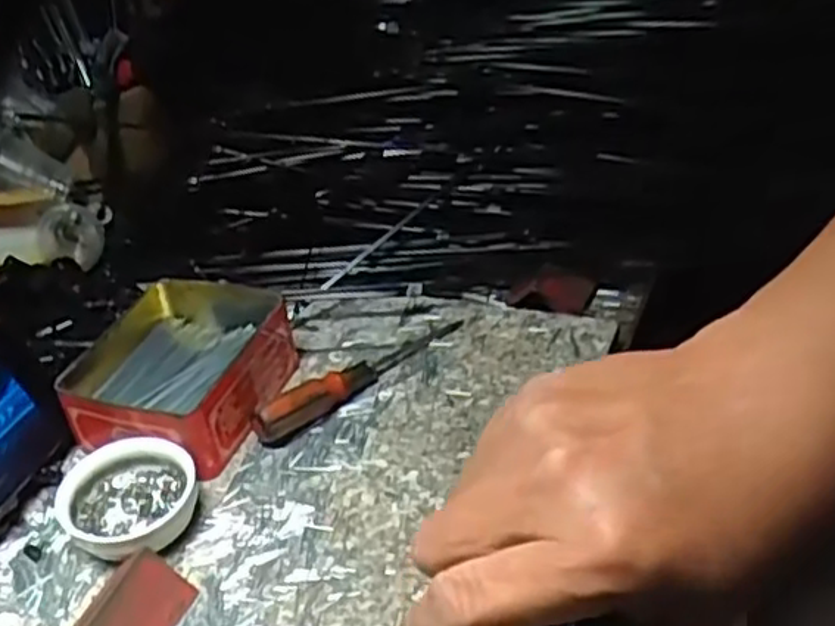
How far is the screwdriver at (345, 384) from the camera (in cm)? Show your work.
Edges: (266, 446), (458, 320)
True span across the line of sight: about 13.4 cm
Apparent span = sqrt((458 - 266)^2 + (446 - 320)^2) = 230 px
Focal length: about 890 px
Distance from the camera = focal length * true span / apparent span = 890 * 13.4 / 230 = 51.9 cm
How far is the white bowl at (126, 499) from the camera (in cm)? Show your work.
Edges: (54, 500), (198, 499)
True span across the line of sight: about 7.5 cm
Apparent span = sqrt((198 - 54)^2 + (500 - 499)^2) = 144 px
Distance from the camera = focal length * true span / apparent span = 890 * 7.5 / 144 = 46.4 cm
